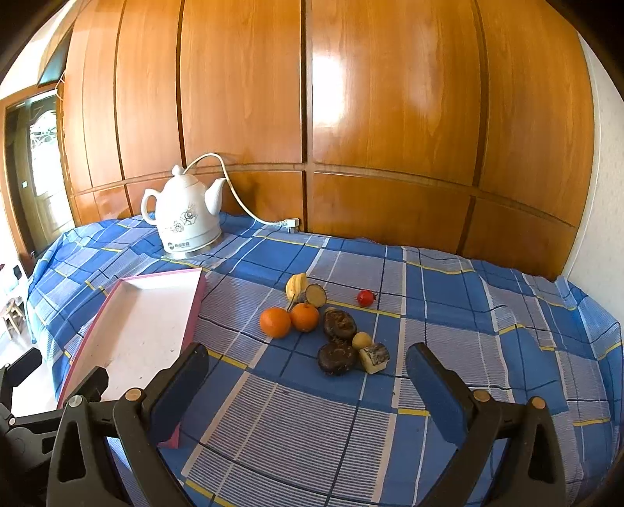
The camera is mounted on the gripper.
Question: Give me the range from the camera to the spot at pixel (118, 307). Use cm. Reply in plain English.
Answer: The depth of the spot at pixel (118, 307) is 33.4 centimeters.

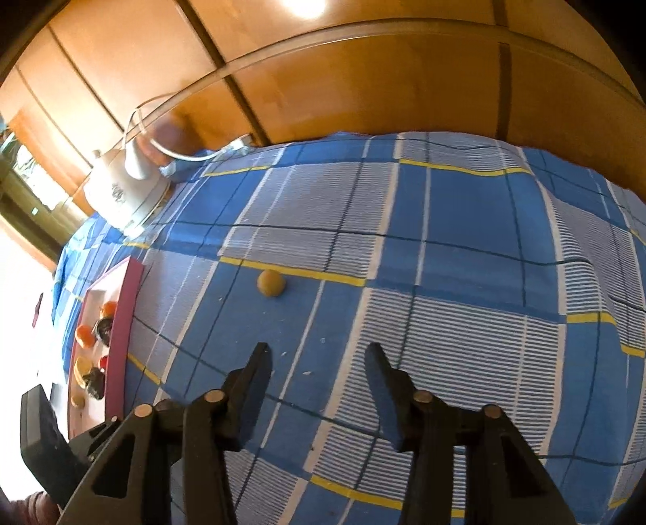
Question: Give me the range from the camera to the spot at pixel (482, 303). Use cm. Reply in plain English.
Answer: The depth of the spot at pixel (482, 303) is 15.8 centimeters.

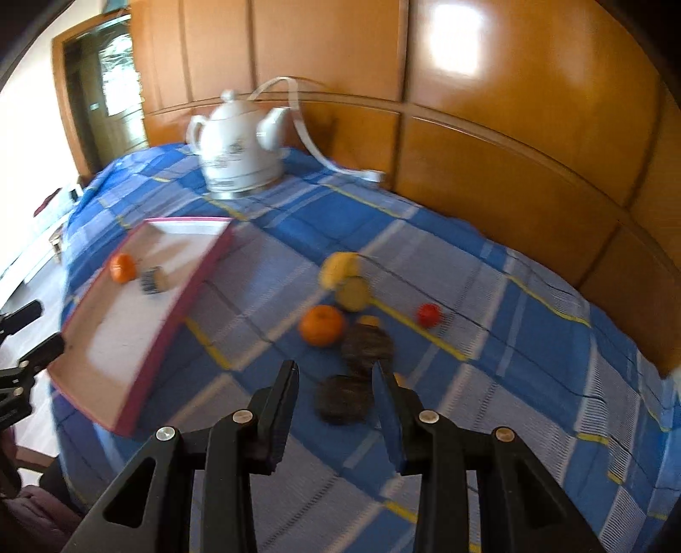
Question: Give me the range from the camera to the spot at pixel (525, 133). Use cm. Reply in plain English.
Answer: The depth of the spot at pixel (525, 133) is 23.5 centimeters.

